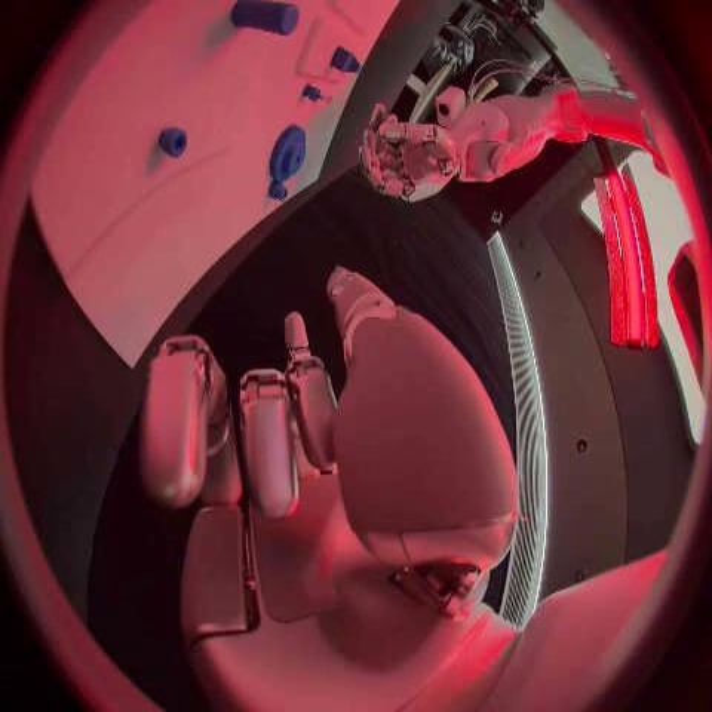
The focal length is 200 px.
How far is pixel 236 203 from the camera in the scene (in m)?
0.169

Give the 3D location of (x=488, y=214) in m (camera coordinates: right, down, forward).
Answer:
(2.120, -1.727, 2.327)

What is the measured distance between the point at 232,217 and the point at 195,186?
72 mm

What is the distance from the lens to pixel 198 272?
0.166 metres

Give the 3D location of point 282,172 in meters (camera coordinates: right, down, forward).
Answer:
(-0.083, -0.178, 0.197)

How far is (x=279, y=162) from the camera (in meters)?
0.181

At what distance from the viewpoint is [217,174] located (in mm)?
120

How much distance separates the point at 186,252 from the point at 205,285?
0.078 m

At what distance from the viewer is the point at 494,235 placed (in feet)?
8.173

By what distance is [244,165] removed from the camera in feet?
0.471

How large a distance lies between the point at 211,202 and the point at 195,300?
0.106 metres

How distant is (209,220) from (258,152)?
0.246 ft

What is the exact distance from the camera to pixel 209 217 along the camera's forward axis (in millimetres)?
143

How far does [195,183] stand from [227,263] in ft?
0.451

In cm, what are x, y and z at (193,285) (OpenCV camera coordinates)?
(-16.6, -5.9, 16.8)

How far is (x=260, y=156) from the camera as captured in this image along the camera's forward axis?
6.13 inches

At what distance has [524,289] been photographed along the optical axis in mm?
1787
